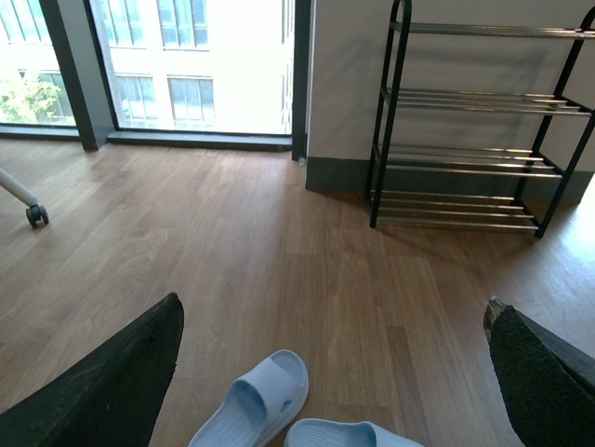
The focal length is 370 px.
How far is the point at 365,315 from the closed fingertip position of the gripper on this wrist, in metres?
0.685

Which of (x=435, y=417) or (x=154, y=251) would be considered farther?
(x=154, y=251)

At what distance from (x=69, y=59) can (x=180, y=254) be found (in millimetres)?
1058

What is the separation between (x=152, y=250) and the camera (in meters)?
0.946

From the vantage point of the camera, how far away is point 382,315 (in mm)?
756

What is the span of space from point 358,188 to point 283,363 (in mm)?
768

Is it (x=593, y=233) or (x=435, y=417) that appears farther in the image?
(x=593, y=233)

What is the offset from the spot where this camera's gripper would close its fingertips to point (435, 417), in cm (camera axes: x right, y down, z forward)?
(20.8, 27.4, 47.5)

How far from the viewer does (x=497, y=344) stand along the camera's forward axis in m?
0.089

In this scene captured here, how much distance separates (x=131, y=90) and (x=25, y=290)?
3.912 feet

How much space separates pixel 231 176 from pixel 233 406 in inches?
36.89

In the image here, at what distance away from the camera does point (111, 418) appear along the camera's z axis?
0.068 metres

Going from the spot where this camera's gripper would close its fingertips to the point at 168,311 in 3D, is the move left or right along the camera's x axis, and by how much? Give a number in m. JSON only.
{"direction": "left", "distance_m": 0.040}

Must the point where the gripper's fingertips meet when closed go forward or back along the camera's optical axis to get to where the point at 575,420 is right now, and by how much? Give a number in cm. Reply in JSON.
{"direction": "back", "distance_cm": 3.2}

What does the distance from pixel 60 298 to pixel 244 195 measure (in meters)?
0.608

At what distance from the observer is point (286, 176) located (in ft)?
4.445

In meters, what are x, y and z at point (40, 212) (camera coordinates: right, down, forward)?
(-0.739, -0.046, 1.058)

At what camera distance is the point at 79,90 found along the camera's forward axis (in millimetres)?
1483

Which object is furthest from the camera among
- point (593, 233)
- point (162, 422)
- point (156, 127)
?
point (156, 127)

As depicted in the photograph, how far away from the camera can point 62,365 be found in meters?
0.638

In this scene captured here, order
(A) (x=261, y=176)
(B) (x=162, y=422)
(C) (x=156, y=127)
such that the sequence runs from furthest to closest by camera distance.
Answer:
(C) (x=156, y=127) > (A) (x=261, y=176) > (B) (x=162, y=422)

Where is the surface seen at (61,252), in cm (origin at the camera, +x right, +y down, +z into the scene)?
(-59.5, 6.1, 93.1)

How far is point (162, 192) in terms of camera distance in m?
1.240

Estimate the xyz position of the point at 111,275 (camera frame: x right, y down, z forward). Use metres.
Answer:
(-0.431, 0.107, 0.856)

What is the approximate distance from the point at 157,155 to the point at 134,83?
0.430m

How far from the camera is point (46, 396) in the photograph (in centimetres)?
6.3

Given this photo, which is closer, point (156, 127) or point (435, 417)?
point (435, 417)
